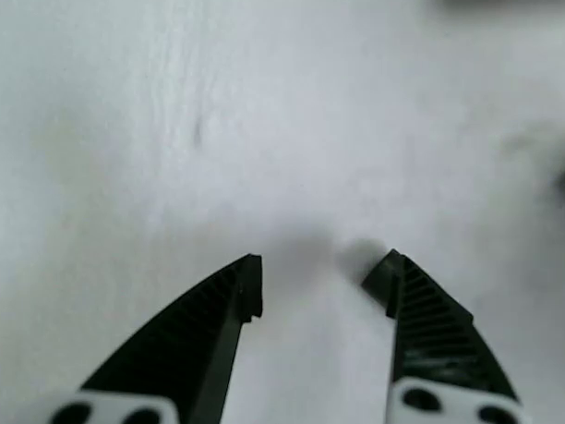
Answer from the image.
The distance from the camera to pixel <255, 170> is 168 mm.
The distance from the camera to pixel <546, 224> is 150 mm.
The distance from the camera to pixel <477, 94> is 162 mm.
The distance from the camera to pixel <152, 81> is 181 mm.
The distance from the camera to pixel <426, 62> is 167 mm.
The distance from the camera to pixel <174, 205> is 170 mm.
